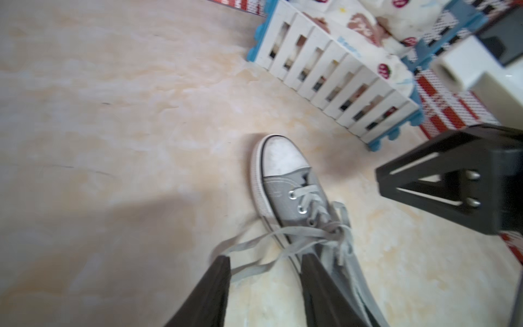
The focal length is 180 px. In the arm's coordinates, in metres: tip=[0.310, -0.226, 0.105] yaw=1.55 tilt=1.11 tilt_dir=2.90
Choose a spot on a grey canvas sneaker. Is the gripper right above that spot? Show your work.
Grey canvas sneaker: at (307, 224)
Where the gripper would land: (222, 277)
Offset right in the picture ~ 0.071 m
Offset up in the picture ~ 0.043 m
Picture right, in the arm's axes = (cos(yaw), sin(yaw)) = (cos(1.55), sin(1.55)) = (0.021, 1.000)
Picture up, in the arm's axes = (-sin(yaw), cos(yaw)) = (-1.000, 0.021)
Move = offset right * picture right + offset up * picture up = 0.071 * (0.021, 1.000) + 0.043 * (-1.000, 0.021) = (-0.042, 0.072) m
Goal = tip + move = (0.310, -0.226) + (-0.042, 0.072) = (0.268, -0.154) m
Distance to move = sqrt((-0.042)**2 + 0.072**2) = 0.083 m
Lined up (within 0.02 m)? 0.083 >= 0.02, so no
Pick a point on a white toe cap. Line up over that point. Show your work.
White toe cap: at (282, 157)
Where the gripper would land: (222, 277)
Offset right in the picture ~ 0.043 m
Offset up in the picture ~ 0.109 m
Picture right, in the arm's axes = (cos(yaw), sin(yaw)) = (cos(1.55), sin(1.55)) = (0.021, 1.000)
Picture up, in the arm's axes = (-sin(yaw), cos(yaw)) = (-1.000, 0.021)
Move = offset right * picture right + offset up * picture up = 0.043 * (0.021, 1.000) + 0.109 * (-1.000, 0.021) = (-0.108, 0.045) m
Goal = tip + move = (0.310, -0.226) + (-0.108, 0.045) = (0.202, -0.181) m
Distance to move = sqrt((-0.108)**2 + 0.045**2) = 0.117 m
Lined up to begin with (within 0.02 m)? 0.117 >= 0.02, so no
